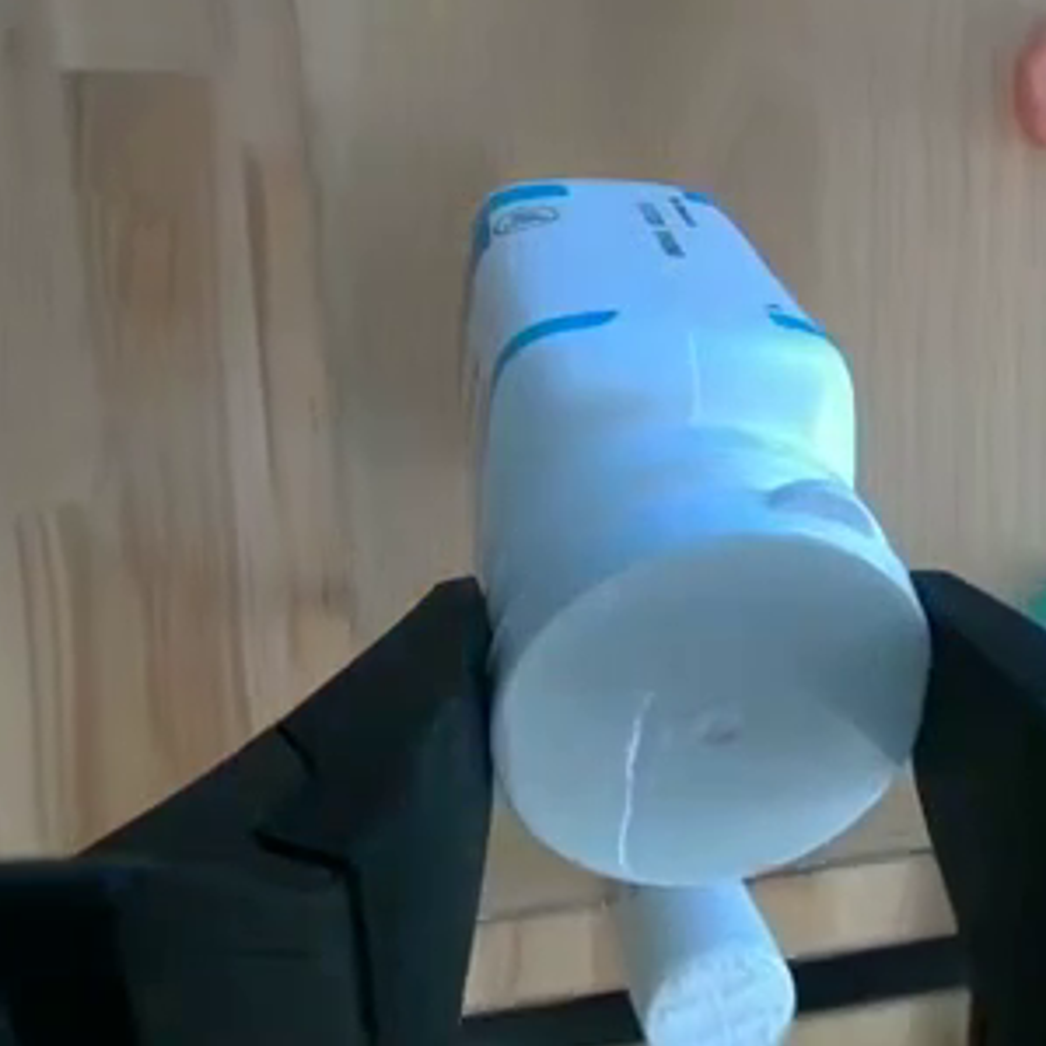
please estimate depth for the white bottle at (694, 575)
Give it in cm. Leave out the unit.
9.0
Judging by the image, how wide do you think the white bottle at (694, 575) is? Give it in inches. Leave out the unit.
1.4
